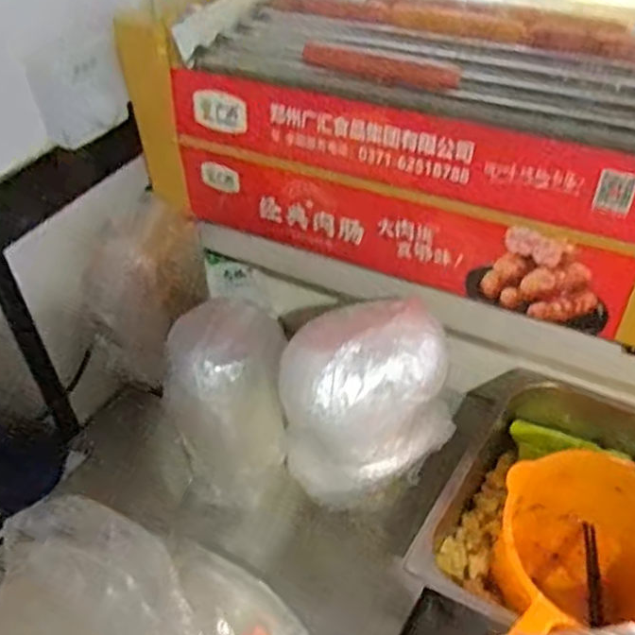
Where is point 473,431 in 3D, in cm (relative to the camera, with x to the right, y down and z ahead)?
(18.0, 13.4, 77.4)

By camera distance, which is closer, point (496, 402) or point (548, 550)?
point (548, 550)

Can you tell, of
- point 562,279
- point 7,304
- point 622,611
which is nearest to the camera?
point 562,279

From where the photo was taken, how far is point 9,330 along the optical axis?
0.80m

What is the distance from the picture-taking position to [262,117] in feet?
2.32

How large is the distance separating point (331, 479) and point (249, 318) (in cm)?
18.4

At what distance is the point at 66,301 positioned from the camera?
823mm

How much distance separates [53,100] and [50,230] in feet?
0.44

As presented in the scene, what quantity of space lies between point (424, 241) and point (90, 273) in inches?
14.39

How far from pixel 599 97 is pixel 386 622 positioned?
50.9 cm

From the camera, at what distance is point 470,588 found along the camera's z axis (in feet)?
2.19

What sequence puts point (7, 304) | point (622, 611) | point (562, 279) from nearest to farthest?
point (562, 279) → point (622, 611) → point (7, 304)

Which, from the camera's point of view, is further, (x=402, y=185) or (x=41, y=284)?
(x=41, y=284)

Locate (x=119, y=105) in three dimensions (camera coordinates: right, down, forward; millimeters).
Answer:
(-211, -217, 780)

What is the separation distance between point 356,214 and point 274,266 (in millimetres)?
154

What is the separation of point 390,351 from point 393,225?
13.0 cm

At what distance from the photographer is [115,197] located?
83.0 centimetres

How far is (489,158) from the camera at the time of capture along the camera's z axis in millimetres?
607

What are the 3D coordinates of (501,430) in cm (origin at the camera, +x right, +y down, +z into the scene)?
(21.7, 13.7, 79.4)

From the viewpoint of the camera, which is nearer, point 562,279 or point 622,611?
point 562,279

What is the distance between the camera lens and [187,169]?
2.606 ft

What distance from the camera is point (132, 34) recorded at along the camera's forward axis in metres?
0.73

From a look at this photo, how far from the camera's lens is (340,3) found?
2.662 feet
